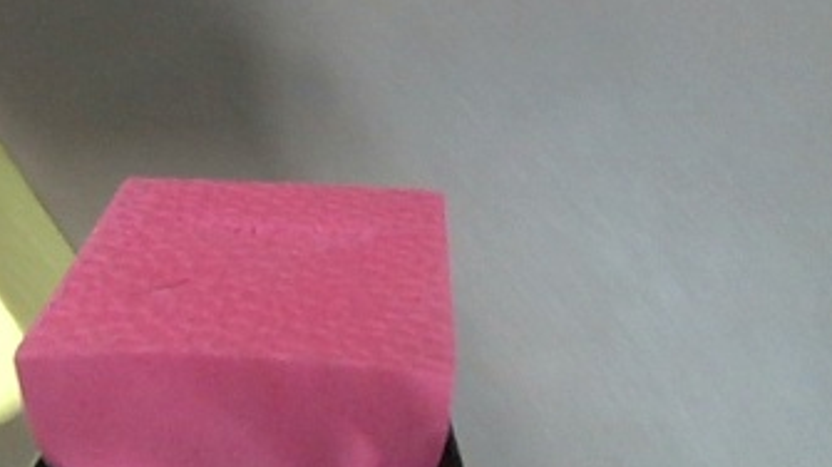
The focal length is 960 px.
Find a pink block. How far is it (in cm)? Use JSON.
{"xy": [239, 361], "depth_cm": 12.3}
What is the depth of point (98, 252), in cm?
14.8
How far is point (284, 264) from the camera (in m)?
0.146
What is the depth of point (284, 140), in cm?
28.5
